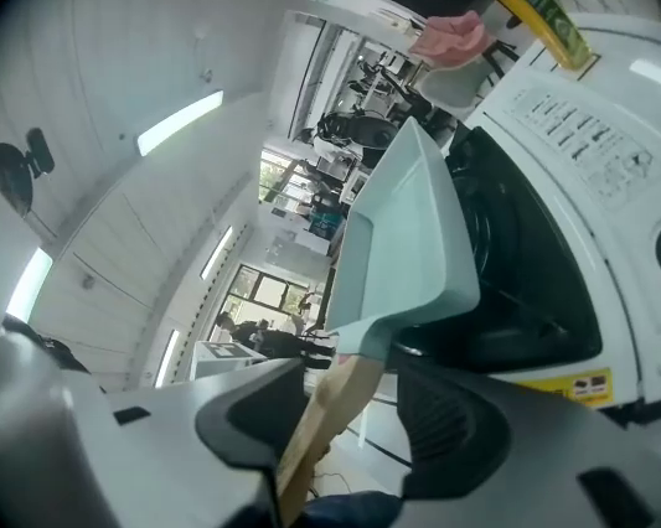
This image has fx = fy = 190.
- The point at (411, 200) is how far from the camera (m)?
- About 0.18m.
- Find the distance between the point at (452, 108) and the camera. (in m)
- About 0.57m.
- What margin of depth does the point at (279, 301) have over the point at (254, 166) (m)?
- About 1.20m.
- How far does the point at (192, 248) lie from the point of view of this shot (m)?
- About 2.89m.
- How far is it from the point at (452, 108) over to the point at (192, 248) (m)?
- About 3.72m.
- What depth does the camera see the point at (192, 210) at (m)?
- About 2.62m.
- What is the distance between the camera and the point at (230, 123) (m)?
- About 2.39m.
